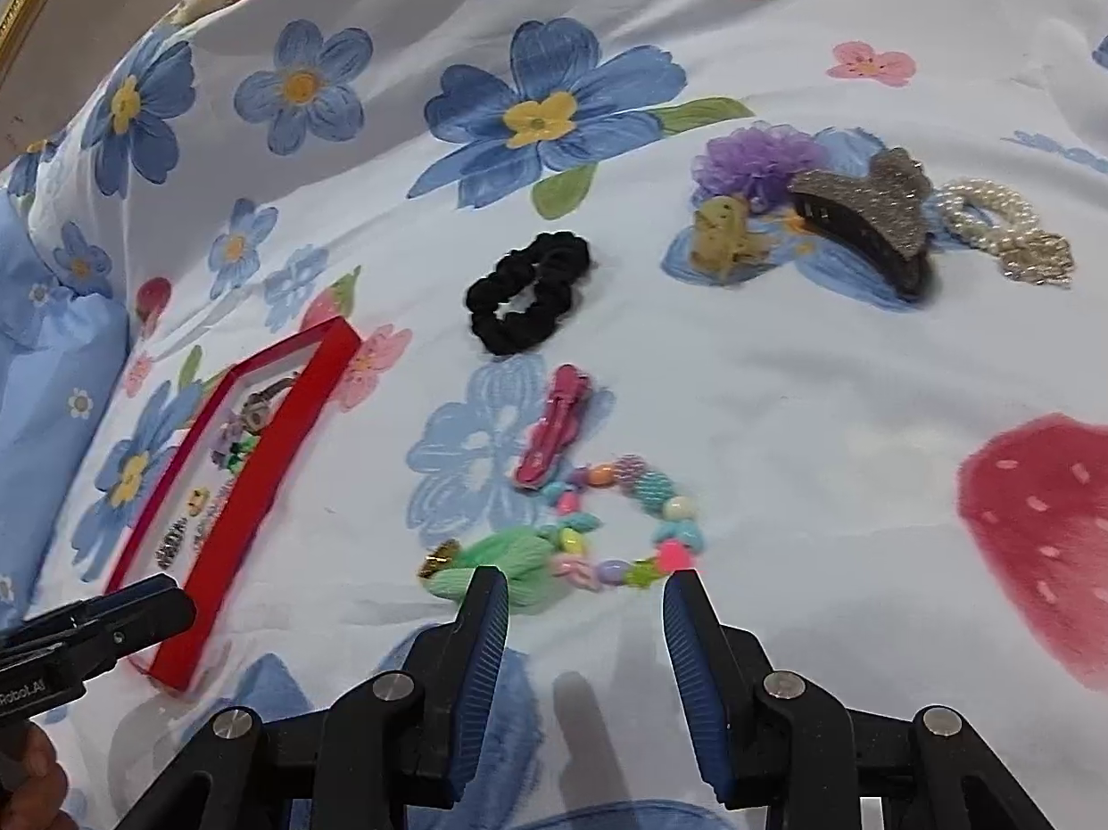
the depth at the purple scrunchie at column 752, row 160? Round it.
27 centimeters.
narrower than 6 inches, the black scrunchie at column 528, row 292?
Yep.
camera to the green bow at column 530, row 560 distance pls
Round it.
19 centimeters.
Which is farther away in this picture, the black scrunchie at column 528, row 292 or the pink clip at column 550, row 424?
The black scrunchie.
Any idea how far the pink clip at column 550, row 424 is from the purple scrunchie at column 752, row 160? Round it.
19 centimeters.
